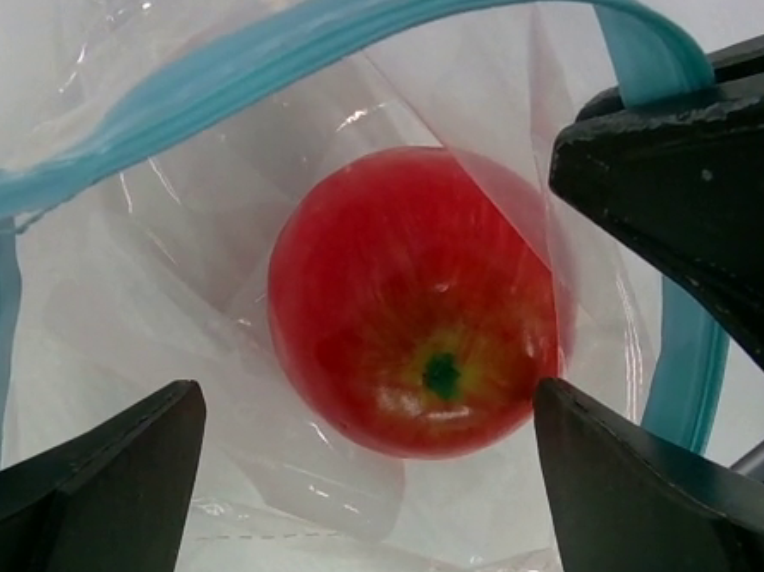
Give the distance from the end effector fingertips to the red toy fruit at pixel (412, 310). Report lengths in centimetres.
The red toy fruit at pixel (412, 310) is 2.3 cm away.
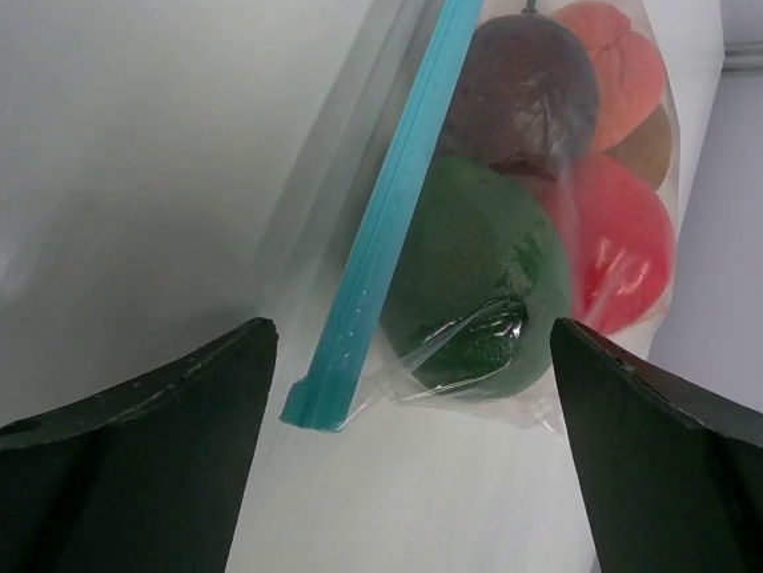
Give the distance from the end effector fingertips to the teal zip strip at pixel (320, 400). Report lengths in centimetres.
The teal zip strip at pixel (320, 400) is 3.3 cm away.
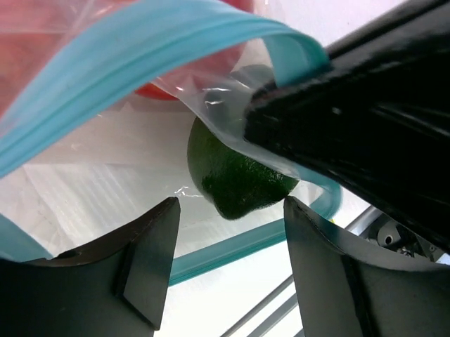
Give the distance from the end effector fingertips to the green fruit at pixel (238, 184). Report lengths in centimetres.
The green fruit at pixel (238, 184) is 3.2 cm away.
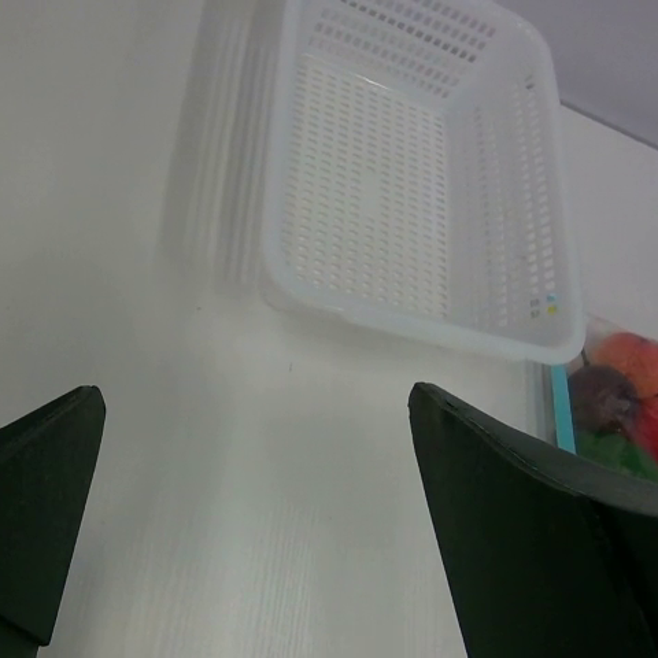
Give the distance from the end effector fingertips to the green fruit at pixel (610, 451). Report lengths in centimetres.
The green fruit at pixel (610, 451) is 43.4 cm away.
